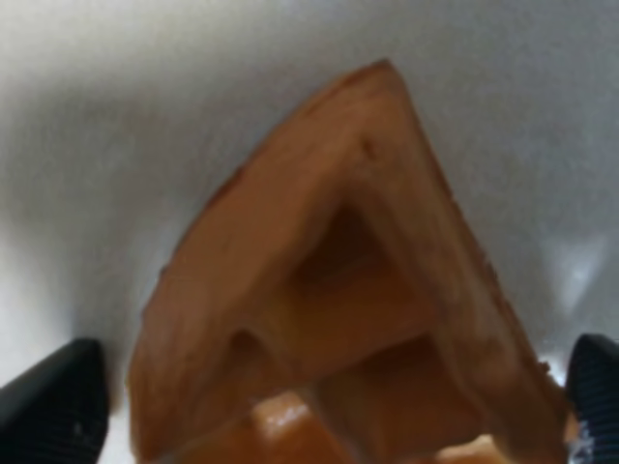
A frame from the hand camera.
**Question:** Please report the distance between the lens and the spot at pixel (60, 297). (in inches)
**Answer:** 4.2

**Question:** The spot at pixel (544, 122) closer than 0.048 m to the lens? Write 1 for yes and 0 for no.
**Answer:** 0

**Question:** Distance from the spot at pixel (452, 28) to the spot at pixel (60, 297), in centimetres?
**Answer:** 8.0

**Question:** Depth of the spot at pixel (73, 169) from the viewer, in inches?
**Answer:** 3.7

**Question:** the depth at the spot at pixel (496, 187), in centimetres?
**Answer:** 10.2

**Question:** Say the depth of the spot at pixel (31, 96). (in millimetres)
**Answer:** 90

